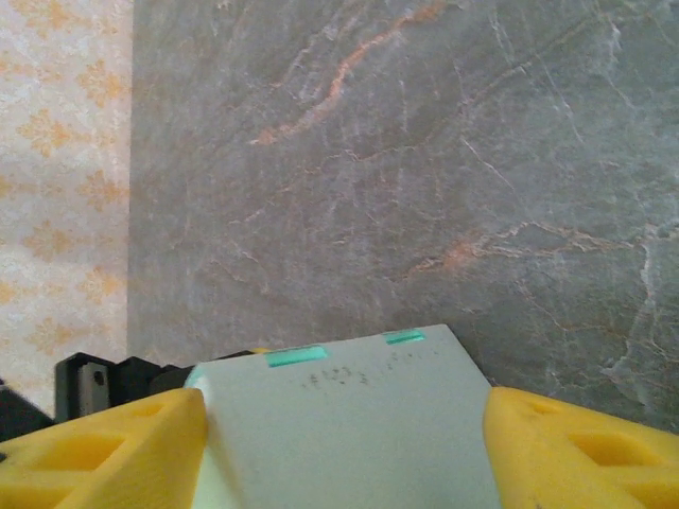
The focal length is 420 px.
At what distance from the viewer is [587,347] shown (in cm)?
12.5

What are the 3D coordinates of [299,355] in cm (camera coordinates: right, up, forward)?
(-1.3, -3.1, 12.2)

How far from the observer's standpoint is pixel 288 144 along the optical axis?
0.827 ft

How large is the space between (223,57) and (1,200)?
403mm

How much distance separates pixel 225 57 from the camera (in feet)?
1.037

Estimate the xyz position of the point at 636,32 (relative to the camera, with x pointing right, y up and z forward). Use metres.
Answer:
(0.080, 0.060, 0.112)

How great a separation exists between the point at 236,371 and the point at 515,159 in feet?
0.367

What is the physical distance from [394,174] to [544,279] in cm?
7.9

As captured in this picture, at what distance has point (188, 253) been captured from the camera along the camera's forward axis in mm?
397

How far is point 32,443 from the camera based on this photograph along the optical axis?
0.219ft

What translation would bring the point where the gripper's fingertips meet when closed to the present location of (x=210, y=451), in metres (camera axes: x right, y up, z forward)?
(-0.031, -0.011, 0.001)

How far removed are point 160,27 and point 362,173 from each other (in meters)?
0.372

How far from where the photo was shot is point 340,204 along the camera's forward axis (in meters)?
0.216

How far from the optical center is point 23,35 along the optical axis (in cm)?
48.9

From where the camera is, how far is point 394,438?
0.113 meters

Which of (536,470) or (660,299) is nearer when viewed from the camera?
(536,470)

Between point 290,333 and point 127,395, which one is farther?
point 290,333

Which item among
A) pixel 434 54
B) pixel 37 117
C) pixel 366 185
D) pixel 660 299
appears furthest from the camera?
pixel 37 117

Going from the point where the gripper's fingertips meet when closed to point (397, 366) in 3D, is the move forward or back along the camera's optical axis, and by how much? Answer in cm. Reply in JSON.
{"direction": "forward", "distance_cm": 4.2}

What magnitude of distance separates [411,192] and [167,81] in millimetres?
360

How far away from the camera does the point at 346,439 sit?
0.352 ft

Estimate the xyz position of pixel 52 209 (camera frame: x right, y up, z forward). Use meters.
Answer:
(-0.393, 0.056, 0.554)

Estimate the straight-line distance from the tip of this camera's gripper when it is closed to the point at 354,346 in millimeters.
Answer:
41

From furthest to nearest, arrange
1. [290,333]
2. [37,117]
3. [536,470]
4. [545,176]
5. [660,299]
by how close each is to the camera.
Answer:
[37,117] → [290,333] → [545,176] → [660,299] → [536,470]

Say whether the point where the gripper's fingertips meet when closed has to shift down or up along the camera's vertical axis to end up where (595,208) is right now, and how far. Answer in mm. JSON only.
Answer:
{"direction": "up", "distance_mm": 48}

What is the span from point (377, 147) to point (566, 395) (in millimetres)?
125

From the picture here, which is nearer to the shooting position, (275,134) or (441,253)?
(441,253)
